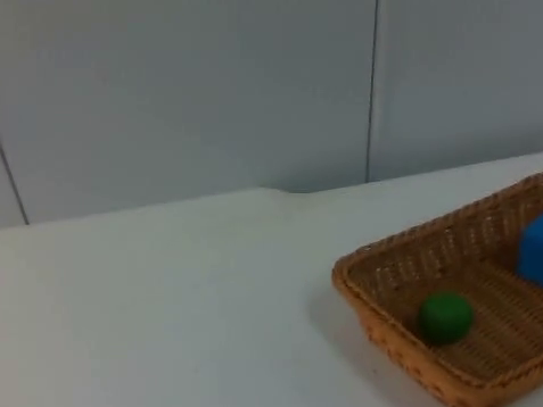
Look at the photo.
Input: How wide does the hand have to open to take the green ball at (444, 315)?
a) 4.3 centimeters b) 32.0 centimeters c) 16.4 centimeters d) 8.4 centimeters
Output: a
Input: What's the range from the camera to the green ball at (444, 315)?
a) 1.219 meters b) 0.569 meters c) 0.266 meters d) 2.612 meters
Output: b
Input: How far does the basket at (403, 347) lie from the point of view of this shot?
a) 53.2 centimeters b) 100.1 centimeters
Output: a
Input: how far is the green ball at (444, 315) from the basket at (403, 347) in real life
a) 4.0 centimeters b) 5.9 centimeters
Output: b
